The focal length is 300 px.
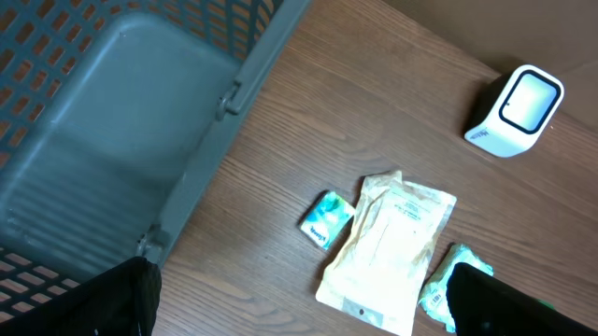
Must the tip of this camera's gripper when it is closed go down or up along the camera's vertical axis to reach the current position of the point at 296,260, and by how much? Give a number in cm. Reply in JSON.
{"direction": "down", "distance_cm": 10.4}

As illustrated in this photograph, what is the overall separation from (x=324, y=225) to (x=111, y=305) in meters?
0.372

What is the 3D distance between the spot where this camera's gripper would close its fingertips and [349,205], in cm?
36.0

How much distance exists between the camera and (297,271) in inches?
17.80

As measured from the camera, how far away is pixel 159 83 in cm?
42.9

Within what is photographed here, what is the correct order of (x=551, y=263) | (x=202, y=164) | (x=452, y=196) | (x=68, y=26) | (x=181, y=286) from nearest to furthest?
(x=202, y=164) < (x=68, y=26) < (x=181, y=286) < (x=452, y=196) < (x=551, y=263)

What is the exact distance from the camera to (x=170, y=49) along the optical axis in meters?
0.435

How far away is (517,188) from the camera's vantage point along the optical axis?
0.523 meters

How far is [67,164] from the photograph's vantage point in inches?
15.61

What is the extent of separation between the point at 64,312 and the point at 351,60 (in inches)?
20.26

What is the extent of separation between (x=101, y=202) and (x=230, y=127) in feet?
1.024

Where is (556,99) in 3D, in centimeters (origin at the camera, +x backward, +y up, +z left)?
(-45.6, 10.6, -39.0)

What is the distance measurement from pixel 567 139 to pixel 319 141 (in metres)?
0.466

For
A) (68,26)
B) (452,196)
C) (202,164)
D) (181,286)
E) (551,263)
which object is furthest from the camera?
(551,263)

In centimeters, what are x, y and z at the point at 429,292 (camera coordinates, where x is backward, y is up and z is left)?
(-45.6, -18.7, -19.5)

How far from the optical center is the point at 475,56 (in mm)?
547

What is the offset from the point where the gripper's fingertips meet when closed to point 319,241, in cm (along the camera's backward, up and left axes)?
(-33.9, -7.0, -2.8)

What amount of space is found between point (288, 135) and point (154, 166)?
198 mm

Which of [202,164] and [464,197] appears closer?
[202,164]

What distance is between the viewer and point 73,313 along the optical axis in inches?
2.51

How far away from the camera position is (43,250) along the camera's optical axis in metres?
0.381

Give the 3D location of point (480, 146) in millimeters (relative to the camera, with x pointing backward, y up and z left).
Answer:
(-514, 39, -308)

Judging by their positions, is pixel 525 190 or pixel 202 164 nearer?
pixel 202 164

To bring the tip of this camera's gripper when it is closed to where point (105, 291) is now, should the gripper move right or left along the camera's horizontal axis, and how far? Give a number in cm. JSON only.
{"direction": "left", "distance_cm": 4.6}

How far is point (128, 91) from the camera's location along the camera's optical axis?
1.380 feet

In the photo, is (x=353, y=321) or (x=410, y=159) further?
(x=410, y=159)

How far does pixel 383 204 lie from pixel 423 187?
90mm
